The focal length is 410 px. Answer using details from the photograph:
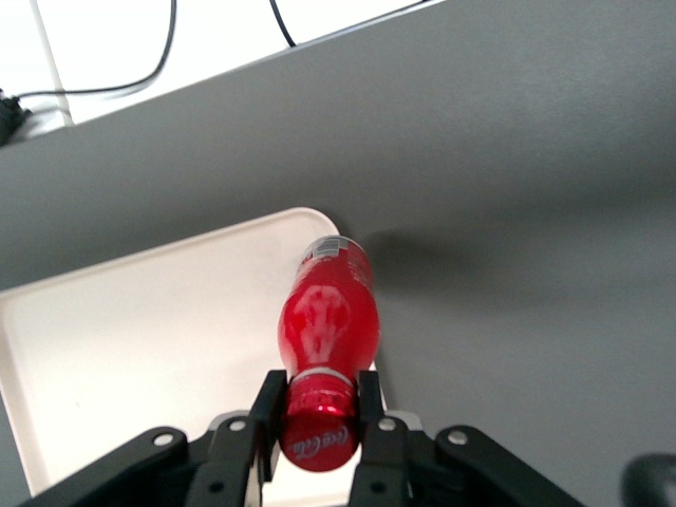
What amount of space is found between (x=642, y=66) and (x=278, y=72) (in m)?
0.29

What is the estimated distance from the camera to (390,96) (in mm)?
342

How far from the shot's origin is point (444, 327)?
0.35m

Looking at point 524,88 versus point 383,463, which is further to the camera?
point 524,88

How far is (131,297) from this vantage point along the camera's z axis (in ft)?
1.27

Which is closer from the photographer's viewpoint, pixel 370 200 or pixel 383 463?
pixel 383 463

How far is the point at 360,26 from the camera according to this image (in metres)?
0.34

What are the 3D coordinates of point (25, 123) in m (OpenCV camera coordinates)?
(-0.313, -0.129, 0.397)

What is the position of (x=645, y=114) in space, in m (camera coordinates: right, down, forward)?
(0.237, -0.109, 0.316)

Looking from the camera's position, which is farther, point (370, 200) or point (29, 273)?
point (29, 273)

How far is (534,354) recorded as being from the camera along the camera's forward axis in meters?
0.34

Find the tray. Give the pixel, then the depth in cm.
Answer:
(127,349), 39.2 cm

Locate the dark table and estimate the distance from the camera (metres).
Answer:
(528, 211), 0.333 metres

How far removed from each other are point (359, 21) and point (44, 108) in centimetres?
31.4

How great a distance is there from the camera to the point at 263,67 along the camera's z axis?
1.163ft

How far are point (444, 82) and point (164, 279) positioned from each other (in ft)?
1.00

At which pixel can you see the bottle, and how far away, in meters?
(325, 317), 0.175 meters

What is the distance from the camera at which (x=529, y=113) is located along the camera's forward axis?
0.33m

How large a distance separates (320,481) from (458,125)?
0.34m

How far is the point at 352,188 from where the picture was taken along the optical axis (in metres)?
0.35
